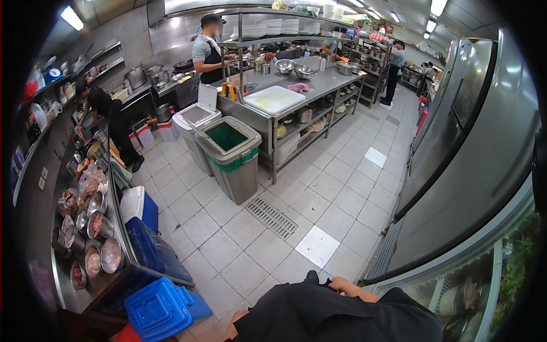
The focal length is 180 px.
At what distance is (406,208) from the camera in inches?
47.41

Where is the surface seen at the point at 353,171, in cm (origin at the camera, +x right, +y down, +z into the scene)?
(95.0, -2.1, 215.3)

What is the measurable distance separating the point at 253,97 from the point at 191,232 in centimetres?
140.6

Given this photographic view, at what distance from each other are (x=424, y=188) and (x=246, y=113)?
1.586m

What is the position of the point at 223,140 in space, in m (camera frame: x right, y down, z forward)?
(-0.542, -0.309, 1.580)

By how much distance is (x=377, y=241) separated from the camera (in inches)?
59.39

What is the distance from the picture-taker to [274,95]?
1.321m

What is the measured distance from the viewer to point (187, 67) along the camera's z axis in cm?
258.6

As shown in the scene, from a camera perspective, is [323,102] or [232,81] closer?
[232,81]

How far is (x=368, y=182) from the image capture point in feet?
6.738

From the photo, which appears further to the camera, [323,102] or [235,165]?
[323,102]

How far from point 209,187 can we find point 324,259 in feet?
4.757

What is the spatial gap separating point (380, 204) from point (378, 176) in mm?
470

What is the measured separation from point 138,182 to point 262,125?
1.943 m

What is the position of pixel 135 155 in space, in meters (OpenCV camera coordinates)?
(-2.466, -0.302, 2.220)

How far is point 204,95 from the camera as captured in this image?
1.654 m

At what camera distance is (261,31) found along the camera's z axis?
1.055m

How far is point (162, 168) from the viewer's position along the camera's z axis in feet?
7.145

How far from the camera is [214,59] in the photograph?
5.735 ft

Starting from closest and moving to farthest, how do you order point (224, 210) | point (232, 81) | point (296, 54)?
1. point (232, 81)
2. point (224, 210)
3. point (296, 54)

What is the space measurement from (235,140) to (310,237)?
1169 mm

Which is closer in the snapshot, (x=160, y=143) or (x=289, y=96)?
(x=289, y=96)

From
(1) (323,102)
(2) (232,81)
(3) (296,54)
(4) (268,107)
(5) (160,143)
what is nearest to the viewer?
(4) (268,107)
